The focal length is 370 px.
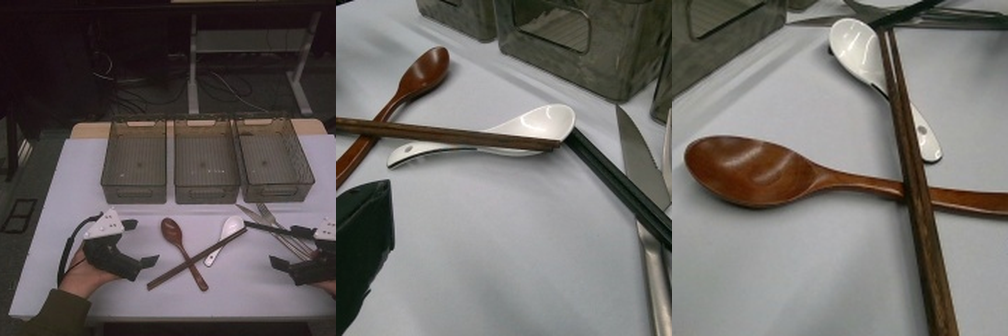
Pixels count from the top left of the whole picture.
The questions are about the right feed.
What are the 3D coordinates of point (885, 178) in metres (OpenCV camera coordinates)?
(0.025, 0.006, 0.214)

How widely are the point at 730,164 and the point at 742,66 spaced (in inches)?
4.16

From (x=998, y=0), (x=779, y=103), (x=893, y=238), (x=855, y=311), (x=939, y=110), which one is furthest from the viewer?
(x=998, y=0)

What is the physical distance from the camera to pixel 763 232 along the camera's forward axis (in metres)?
0.175

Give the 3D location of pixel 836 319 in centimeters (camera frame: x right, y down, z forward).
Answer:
(-0.2, 6.4, 15.6)

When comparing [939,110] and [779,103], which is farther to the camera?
[939,110]

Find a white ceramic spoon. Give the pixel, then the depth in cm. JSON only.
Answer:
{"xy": [865, 49], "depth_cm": 27.5}

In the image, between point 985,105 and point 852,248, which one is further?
point 985,105

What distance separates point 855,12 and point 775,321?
285 mm

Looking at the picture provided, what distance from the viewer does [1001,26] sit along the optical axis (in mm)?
365

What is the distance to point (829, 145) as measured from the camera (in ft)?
0.726

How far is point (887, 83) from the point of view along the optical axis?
0.249 metres

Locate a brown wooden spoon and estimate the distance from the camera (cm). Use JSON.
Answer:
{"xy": [755, 173], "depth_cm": 18.3}

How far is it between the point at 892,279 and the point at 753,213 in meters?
0.073

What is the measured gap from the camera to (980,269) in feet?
0.611

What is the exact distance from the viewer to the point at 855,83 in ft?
0.879

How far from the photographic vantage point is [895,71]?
0.256 meters

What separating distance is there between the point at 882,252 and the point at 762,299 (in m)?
0.062

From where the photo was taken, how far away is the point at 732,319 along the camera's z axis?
146 millimetres
